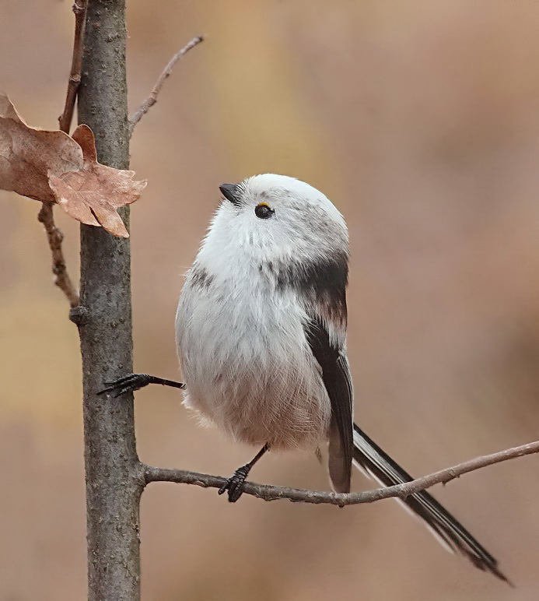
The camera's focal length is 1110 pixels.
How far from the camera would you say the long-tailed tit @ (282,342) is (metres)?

0.264 metres.

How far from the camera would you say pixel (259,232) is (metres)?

0.271 metres.

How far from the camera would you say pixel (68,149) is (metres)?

0.215 metres.

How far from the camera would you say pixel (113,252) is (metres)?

0.234 metres.

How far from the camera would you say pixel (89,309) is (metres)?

0.232 metres.

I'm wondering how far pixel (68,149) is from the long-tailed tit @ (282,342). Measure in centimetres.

7.5 centimetres.

